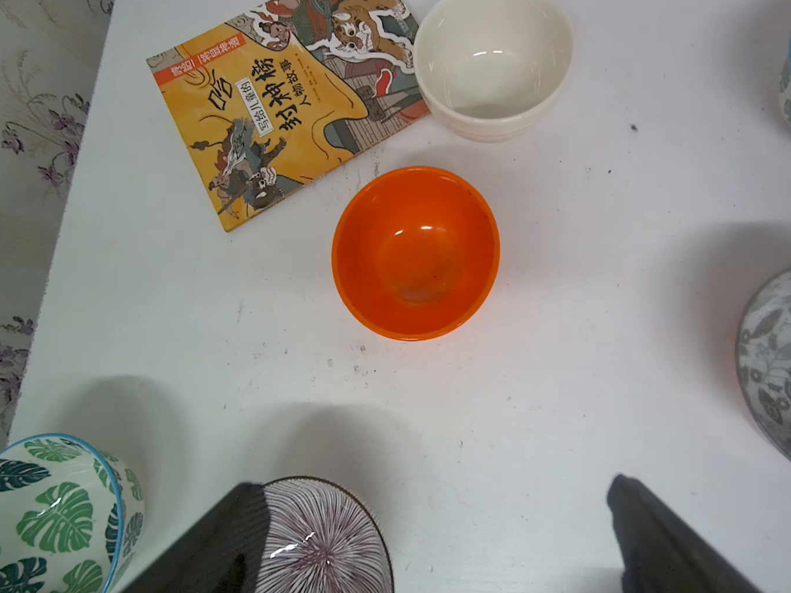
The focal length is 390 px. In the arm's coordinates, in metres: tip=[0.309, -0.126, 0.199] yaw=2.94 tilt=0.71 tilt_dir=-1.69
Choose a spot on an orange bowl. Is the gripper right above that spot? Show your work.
Orange bowl: pixel (417, 241)
Spot straight below the gripper: (458, 420)
Error right in the picture ≈ -0.028 m
Error up in the picture ≈ 0.119 m
Picture right, in the arm's axes = (cos(yaw), sin(yaw)) = (cos(2.94), sin(2.94)) = (-0.980, 0.200)
Picture up, in the arm's axes = (-sin(yaw), cos(yaw)) = (-0.200, -0.980)
Move = error right * picture right + error up * picture up = -0.028 * (-0.980, 0.200) + 0.119 * (-0.200, -0.980) = (0.004, -0.122) m
Goal = tip + move = (0.309, -0.126) + (0.004, -0.122) = (0.313, -0.248) m
Length of the move = sqrt(0.004^2 + (-0.122)^2) = 0.122 m
Lined up (within 0.02 m)? 0.122 >= 0.02, so no
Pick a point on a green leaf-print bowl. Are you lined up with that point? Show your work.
Green leaf-print bowl: pixel (46, 520)
Spot straight below the gripper: (458, 420)
Error right in the picture ≈ -0.301 m
Error up in the picture ≈ -0.067 m
Picture right, in the arm's axes = (cos(yaw), sin(yaw)) = (cos(2.94), sin(2.94)) = (-0.980, 0.200)
Picture up, in the arm's axes = (-sin(yaw), cos(yaw)) = (-0.200, -0.980)
Move = error right * picture right + error up * picture up = -0.301 * (-0.980, 0.200) + (-0.067) * (-0.200, -0.980) = (0.308, 0.005) m
Goal = tip + move = (0.309, -0.126) + (0.308, 0.005) = (0.617, -0.121) m
Length of the move = sqrt(0.308^2 + 0.005^2) = 0.308 m
Lined up (within 0.02 m)? 0.308 >= 0.02, so no
